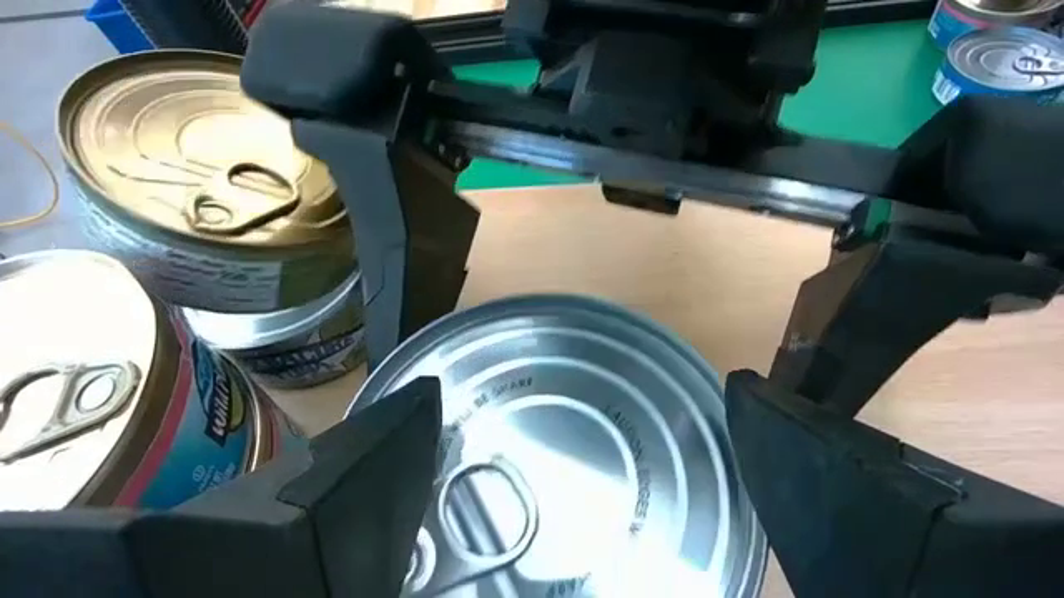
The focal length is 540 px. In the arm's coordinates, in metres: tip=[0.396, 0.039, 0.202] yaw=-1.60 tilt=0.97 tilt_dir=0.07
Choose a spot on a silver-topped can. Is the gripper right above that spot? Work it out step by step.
Silver-topped can: pixel (549, 414)
Going straight down, the gripper lands at: (592, 434)
Error right in the image: about -0.010 m
Error up in the image: about 0.005 m
Image right, in the arm's axes = (cos(yaw), sin(yaw)) = (cos(-1.60), sin(-1.60)) = (-0.029, -1.000)
Image up, in the arm's axes = (-sin(yaw), cos(yaw)) = (1.000, -0.029)
Move = error right * image right + error up * image up = -0.010 * (-0.029, -1.000) + 0.005 * (1.000, -0.029) = (0.005, 0.010) m
Goal = tip + move = (0.396, 0.039) + (0.005, 0.010) = (0.401, 0.049) m
Distance to move = sqrt(0.005^2 + 0.010^2) = 0.011 m
Lined up (within 0.02 m)? 0.011 < 0.02, so yes
